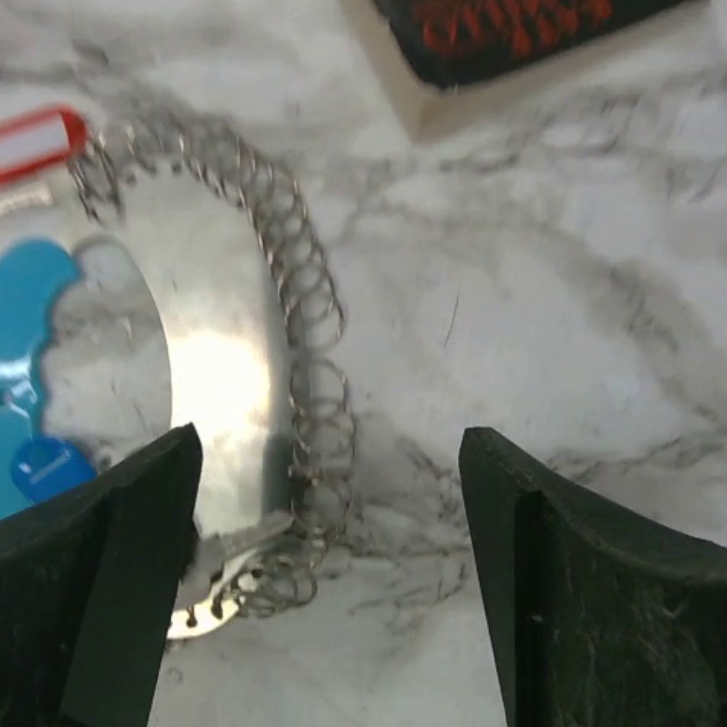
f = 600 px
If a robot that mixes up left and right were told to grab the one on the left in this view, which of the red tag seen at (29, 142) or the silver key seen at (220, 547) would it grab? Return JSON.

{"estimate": "the silver key"}

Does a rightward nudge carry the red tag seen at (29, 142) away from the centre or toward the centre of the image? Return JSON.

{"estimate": "toward the centre"}

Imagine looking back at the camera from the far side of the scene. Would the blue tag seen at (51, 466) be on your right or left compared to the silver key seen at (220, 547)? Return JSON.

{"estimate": "right"}

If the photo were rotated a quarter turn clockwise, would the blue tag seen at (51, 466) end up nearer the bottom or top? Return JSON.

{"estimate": "top"}

